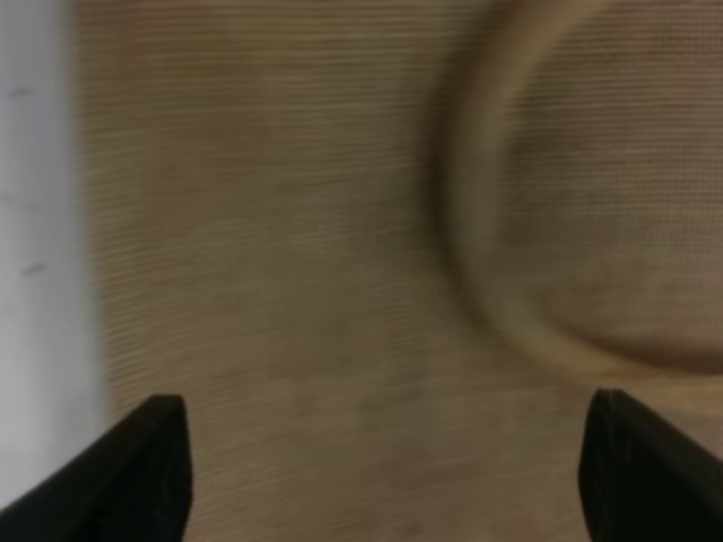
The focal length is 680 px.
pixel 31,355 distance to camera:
25.3 centimeters
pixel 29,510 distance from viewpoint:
8.5 centimeters
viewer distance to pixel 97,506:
8.8 centimeters
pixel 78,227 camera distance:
24.2 centimeters
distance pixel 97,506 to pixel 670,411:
20.8 centimeters
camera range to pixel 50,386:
25.7 centimeters
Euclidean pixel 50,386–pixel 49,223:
6.2 centimeters
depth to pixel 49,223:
24.1 centimeters
